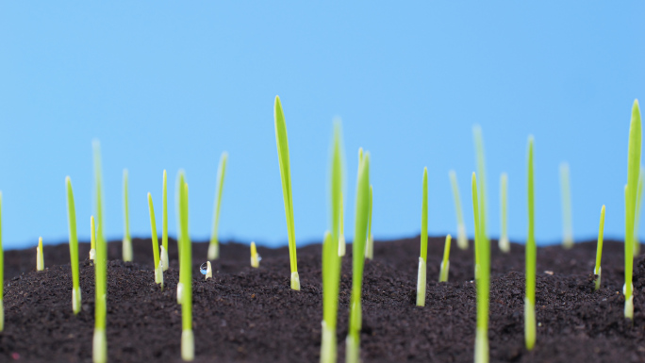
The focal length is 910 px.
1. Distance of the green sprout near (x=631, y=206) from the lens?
From the lens, the green sprout near (x=631, y=206) is about 10.5 inches away.
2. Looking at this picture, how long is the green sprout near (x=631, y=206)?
At its longest, the green sprout near (x=631, y=206) measures roughly 2.5 inches.
